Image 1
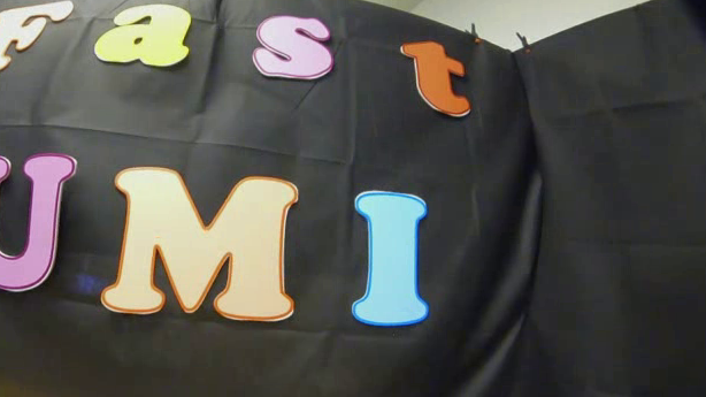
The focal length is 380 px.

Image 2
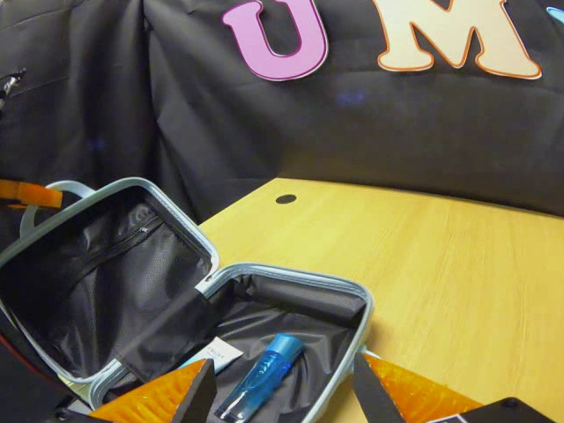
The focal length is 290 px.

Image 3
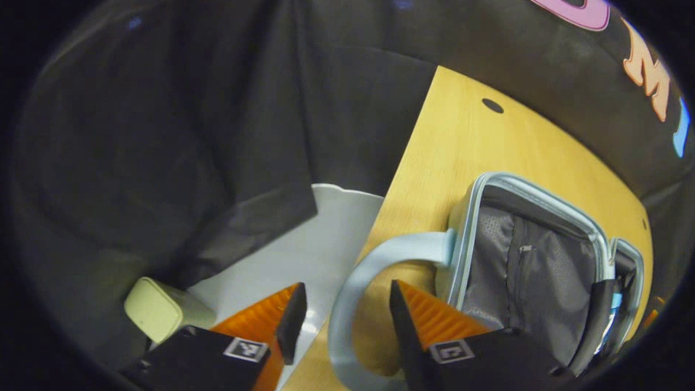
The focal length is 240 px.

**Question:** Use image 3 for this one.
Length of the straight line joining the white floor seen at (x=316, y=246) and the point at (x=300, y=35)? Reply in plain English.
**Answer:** From the white floor seen at (x=316, y=246) to the point at (x=300, y=35) it is 30.5 inches.

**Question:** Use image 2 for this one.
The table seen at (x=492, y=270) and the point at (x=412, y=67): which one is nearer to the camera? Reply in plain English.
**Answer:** Between the table seen at (x=492, y=270) and the point at (x=412, y=67), the lens is nearest to the table seen at (x=492, y=270).

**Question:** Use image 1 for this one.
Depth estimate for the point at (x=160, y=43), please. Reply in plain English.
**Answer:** The point at (x=160, y=43) has a depth from the camera of 28.8 inches.

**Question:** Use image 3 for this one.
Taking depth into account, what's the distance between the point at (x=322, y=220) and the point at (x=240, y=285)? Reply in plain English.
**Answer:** Straight-line distance, the point at (x=322, y=220) to the point at (x=240, y=285): 16.7 inches.

